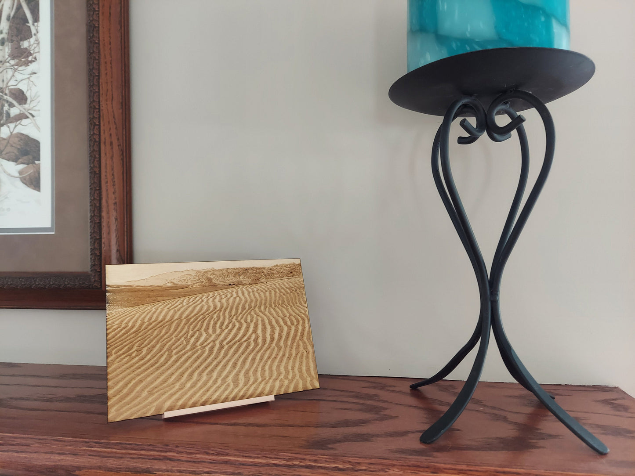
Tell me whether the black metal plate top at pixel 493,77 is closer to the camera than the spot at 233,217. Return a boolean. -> True
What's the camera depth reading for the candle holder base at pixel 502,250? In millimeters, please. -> 305
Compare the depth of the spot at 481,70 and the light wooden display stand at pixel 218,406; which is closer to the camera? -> spot at 481,70
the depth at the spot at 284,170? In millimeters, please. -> 403
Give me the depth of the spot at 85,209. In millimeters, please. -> 423
